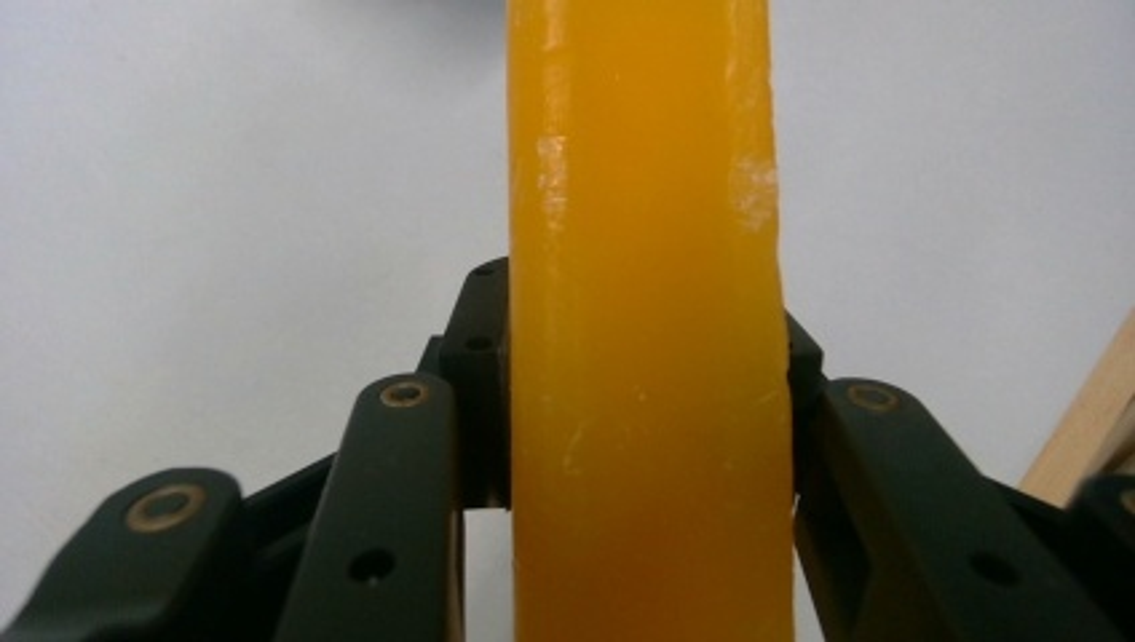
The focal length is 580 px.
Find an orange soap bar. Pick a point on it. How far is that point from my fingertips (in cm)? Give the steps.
Where the fingertips would meet: pixel (593, 296), depth ≈ 10.8 cm
Orange soap bar: pixel (651, 423), depth ≈ 7.2 cm
Ahead = object depth - fingertip depth = 7.2 - 10.8 = -3.6 cm
Right of the fingertips ≈ 0.6 cm
Down from the fingertips ≈ 1.7 cm
Total distance = √(ahead² + right² + down²) = √((-3.6)² + 0.6² + 1.7²) = 4.0 cm
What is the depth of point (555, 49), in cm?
7.4
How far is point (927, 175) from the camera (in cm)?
21.7
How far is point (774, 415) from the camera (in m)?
0.073
